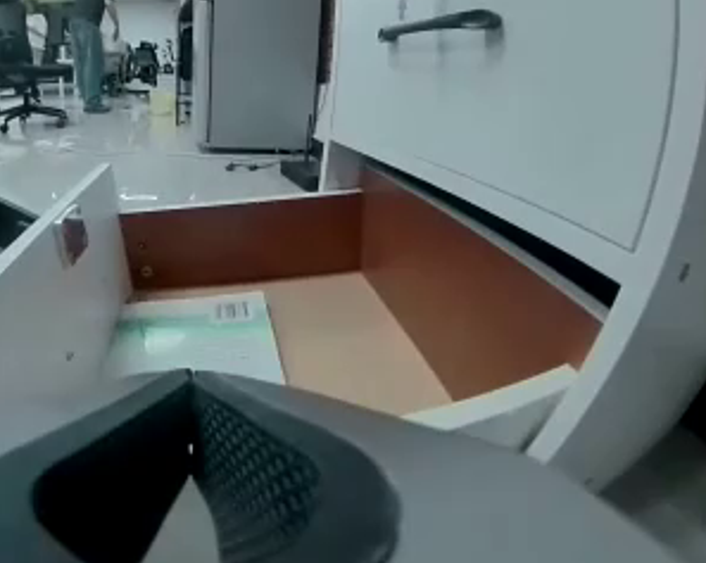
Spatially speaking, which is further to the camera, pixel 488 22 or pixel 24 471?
pixel 488 22

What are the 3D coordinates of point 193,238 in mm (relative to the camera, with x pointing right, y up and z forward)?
(-158, 40, 339)

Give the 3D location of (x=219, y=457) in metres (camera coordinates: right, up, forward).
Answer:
(-0.034, -0.052, 0.097)

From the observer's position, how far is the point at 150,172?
1.078 meters

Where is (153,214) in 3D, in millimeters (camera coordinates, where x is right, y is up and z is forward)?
(-192, 61, 311)

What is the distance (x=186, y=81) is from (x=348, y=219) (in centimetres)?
247.1

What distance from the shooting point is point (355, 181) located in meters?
0.396

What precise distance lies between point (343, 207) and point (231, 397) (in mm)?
313

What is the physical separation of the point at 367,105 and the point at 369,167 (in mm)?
75

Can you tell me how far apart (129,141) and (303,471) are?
195.8 cm

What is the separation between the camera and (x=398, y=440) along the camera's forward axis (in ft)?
0.282

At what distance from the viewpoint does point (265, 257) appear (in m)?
0.378

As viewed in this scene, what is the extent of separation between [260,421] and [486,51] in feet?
0.688

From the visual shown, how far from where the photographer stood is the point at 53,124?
5.537ft

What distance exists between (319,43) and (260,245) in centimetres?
146.9

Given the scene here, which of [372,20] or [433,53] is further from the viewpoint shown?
[372,20]

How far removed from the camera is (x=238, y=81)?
1.344 meters

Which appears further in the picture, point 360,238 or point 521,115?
point 360,238

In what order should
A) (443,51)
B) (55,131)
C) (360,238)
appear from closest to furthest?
(443,51) → (360,238) → (55,131)

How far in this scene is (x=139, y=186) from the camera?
926mm

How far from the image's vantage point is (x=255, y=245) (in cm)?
36.8

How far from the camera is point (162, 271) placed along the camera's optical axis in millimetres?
341

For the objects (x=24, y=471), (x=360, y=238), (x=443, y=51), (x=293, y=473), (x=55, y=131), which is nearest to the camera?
(x=24, y=471)
